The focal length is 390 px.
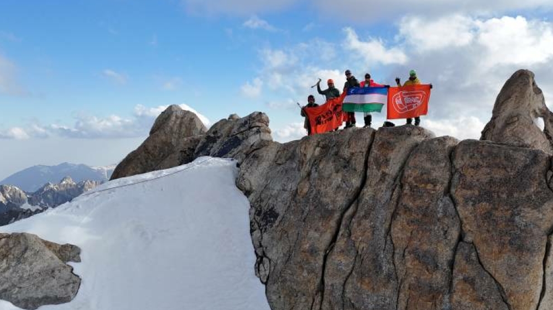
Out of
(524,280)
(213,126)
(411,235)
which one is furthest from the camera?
(213,126)

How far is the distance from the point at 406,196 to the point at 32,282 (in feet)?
63.1

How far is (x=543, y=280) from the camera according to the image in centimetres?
1430

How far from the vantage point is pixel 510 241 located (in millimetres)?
14818

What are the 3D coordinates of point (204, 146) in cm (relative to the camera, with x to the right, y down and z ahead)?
(-682, -80, 3711)

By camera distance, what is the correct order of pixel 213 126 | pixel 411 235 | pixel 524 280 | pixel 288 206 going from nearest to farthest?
pixel 524 280 → pixel 411 235 → pixel 288 206 → pixel 213 126

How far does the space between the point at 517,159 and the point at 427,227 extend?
4437 millimetres

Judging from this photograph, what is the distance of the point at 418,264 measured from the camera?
16207 millimetres

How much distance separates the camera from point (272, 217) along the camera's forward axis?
22.7m

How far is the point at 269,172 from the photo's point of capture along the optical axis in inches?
1000

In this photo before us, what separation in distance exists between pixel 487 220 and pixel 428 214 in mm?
2200

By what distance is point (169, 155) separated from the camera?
40.3 metres

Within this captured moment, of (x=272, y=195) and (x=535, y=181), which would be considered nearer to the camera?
(x=535, y=181)

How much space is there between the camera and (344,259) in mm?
18243

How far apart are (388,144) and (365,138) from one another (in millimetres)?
1436

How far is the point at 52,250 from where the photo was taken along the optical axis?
2183 cm

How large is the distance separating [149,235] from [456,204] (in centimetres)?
1712

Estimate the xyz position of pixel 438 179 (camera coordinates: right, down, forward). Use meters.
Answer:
(7.05, 1.10, 17.22)

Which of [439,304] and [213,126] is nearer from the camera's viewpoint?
[439,304]

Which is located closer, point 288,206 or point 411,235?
point 411,235

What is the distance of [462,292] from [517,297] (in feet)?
5.88

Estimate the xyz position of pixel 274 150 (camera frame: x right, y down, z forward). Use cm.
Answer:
(-17, -28, 2664)

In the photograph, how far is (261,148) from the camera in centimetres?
2726
